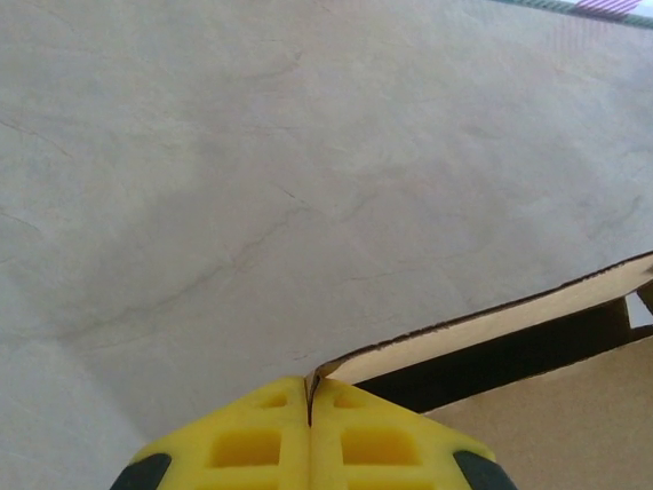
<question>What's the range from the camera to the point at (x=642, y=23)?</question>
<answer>61.1cm</answer>
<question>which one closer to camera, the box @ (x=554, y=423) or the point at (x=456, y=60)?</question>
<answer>The box @ (x=554, y=423)</answer>
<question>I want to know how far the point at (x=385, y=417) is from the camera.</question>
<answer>7.4cm</answer>
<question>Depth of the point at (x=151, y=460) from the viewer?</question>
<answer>6.1cm</answer>
